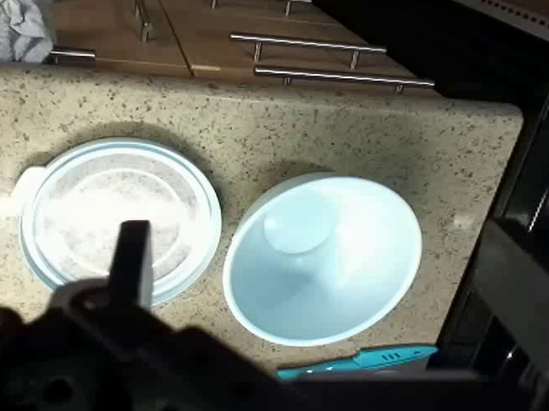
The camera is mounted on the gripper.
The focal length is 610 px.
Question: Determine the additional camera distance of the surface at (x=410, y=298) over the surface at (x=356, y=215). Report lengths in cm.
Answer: 11.1 cm

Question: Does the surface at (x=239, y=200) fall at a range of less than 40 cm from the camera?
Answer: nope

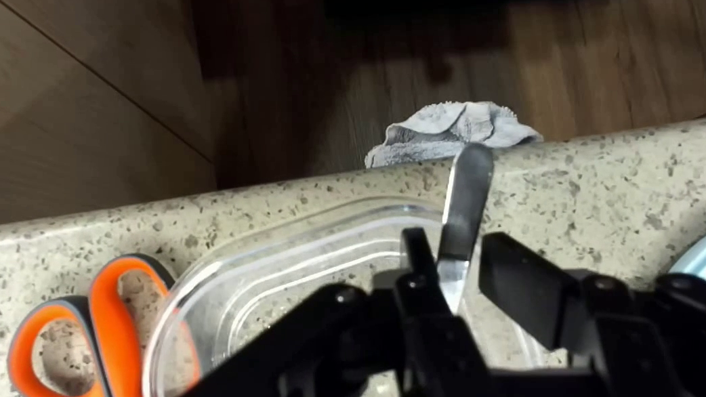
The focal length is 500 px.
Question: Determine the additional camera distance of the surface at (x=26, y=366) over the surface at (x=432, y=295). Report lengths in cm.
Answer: 7.9 cm

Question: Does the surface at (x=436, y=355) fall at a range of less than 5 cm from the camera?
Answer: nope

